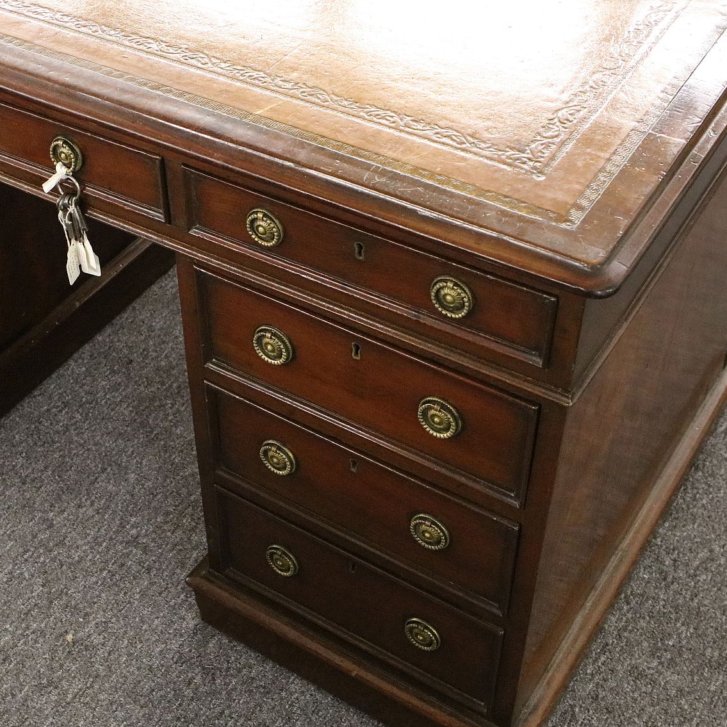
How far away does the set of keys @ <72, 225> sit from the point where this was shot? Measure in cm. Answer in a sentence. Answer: The estimated depth of the set of keys @ <72, 225> from the camera is 234.6 centimetres.
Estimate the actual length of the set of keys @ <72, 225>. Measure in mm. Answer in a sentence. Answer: Based on the photo, the length of the set of keys @ <72, 225> is estimated at 150 millimetres.
